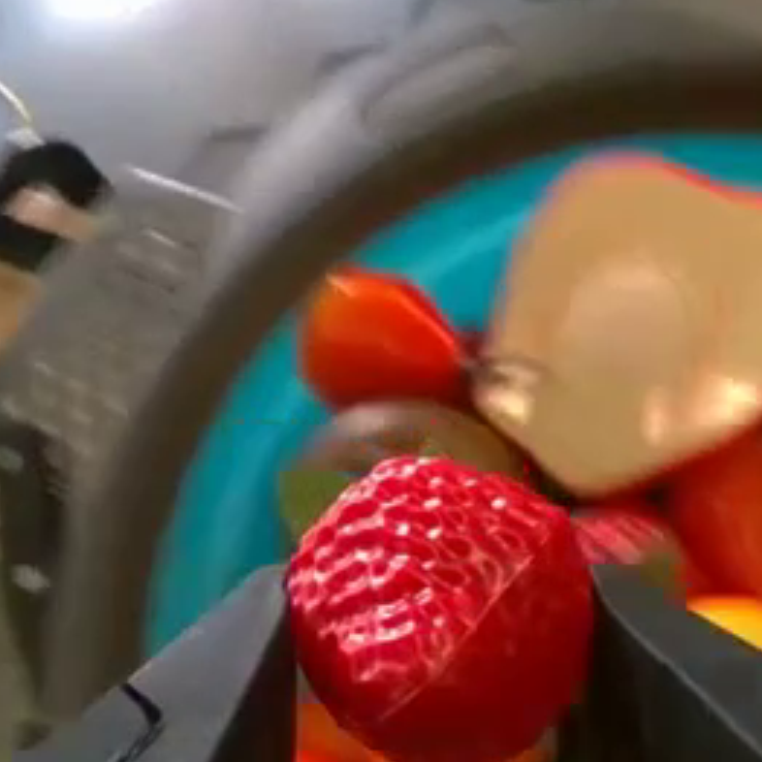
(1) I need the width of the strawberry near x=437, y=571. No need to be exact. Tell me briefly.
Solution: Just about 30 mm.
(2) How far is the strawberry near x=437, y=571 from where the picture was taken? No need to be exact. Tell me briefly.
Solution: It's about 88 mm away.
